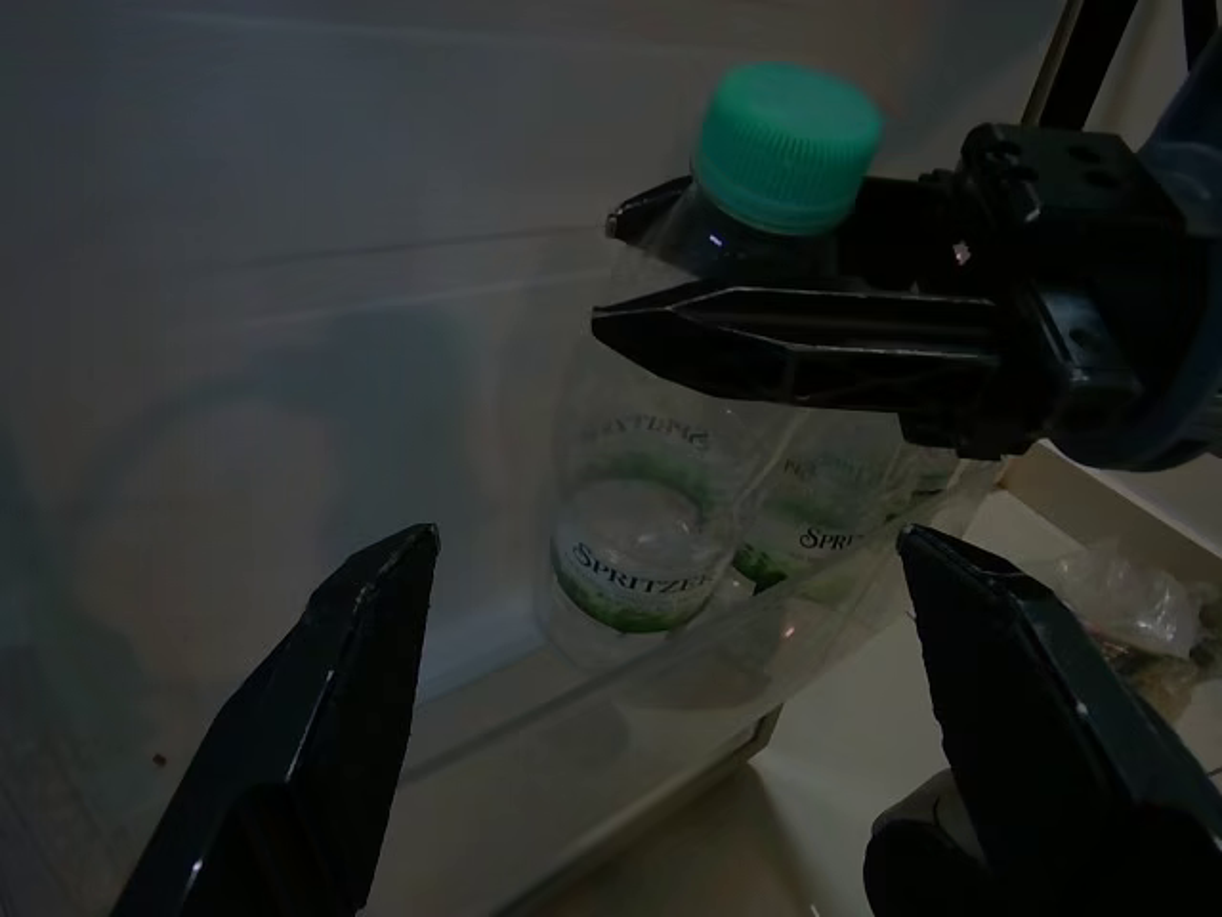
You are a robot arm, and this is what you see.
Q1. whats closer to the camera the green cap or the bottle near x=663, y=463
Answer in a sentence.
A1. The green cap is nearer.

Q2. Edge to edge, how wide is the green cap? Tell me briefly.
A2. Something like 2.8 cm.

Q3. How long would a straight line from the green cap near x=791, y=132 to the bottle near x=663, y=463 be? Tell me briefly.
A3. Looks like 8.1 cm.

